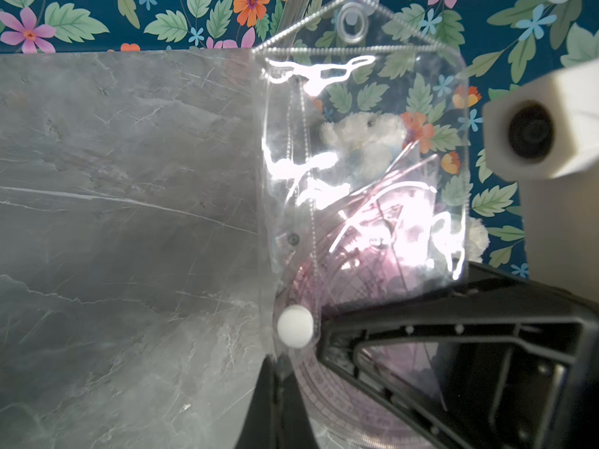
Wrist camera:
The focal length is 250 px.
**Question:** Roughly how far is the spot at column 157, row 51 from the spot at column 14, row 79 in the actual scene?
[A] 20.7cm
[B] 9.5cm
**Answer:** A

**Question:** how far apart the spot at column 73, row 385 and the spot at column 31, row 427
[A] 6.4cm
[B] 4.6cm
[C] 8.9cm
[D] 3.3cm
**Answer:** D

**Question:** Distance from the spot at column 492, row 204 to the spot at column 156, row 78?
[A] 60.8cm
[B] 111.1cm
**Answer:** A

**Question:** Is the spot at column 31, row 427 more distant from the camera than 7.9cm?
[A] No
[B] Yes
**Answer:** B

**Question:** Which one is more in the foreground, the spot at column 160, row 88 or the spot at column 492, row 204?
[A] the spot at column 160, row 88
[B] the spot at column 492, row 204
**Answer:** A

**Question:** The spot at column 73, row 385 or the spot at column 156, row 78, which one's closer?
[A] the spot at column 73, row 385
[B] the spot at column 156, row 78
**Answer:** A

**Question:** How far back from the lens is the spot at column 157, row 51?
[A] 11.8cm
[B] 6.3cm
[C] 22.4cm
[D] 42.4cm
**Answer:** D

**Question:** The spot at column 14, row 79 — depth?
[A] 15.3cm
[B] 29.2cm
**Answer:** B

